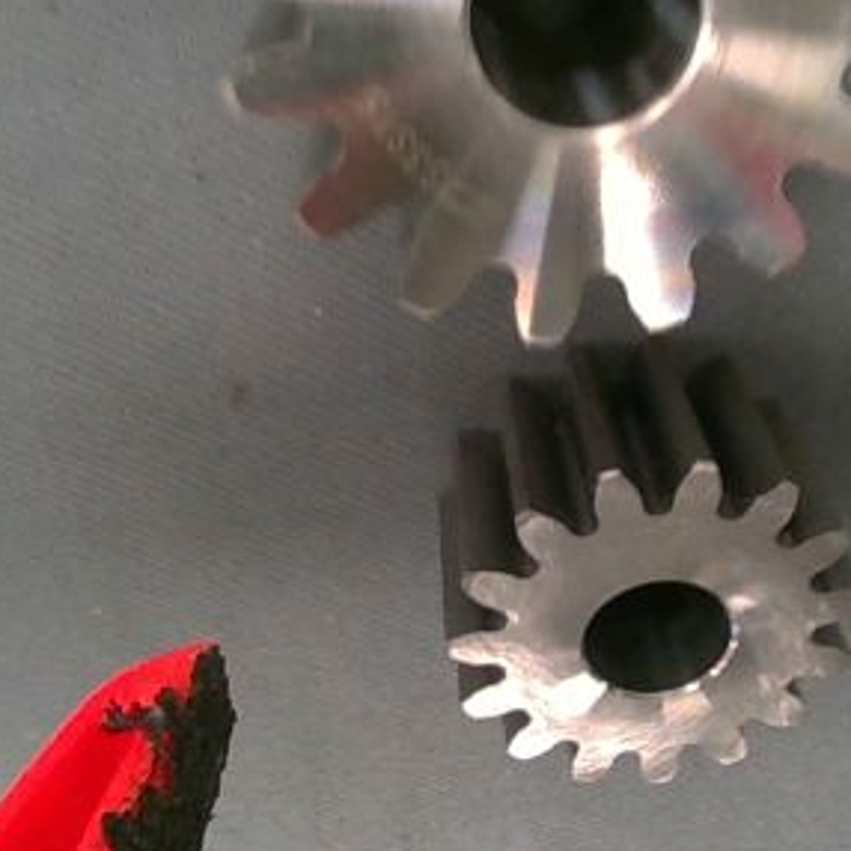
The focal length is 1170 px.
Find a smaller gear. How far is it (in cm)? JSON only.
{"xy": [650, 614], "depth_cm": 12.8}
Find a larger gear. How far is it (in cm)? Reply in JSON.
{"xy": [581, 1], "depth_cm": 10.8}
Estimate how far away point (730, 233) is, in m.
0.090
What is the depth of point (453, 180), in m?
0.086
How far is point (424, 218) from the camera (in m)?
0.088
